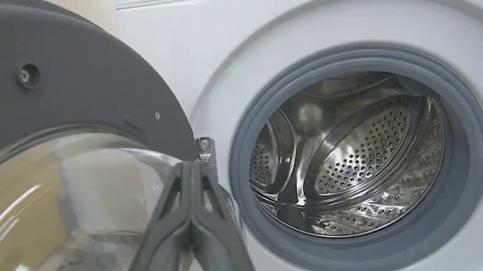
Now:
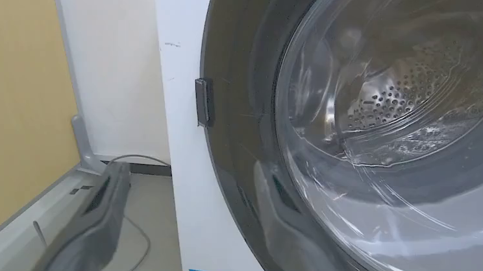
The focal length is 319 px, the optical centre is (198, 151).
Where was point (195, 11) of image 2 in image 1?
hidden
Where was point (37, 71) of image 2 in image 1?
hidden
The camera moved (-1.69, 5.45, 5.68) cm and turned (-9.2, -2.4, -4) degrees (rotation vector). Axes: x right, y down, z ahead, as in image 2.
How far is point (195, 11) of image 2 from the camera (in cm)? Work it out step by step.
Match in image 1: hidden, so can't triangulate
Estimated depth ≈ 37.2 cm
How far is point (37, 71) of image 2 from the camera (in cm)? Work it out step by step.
Match in image 1: hidden, so can't triangulate
Estimated depth ≈ 91.7 cm
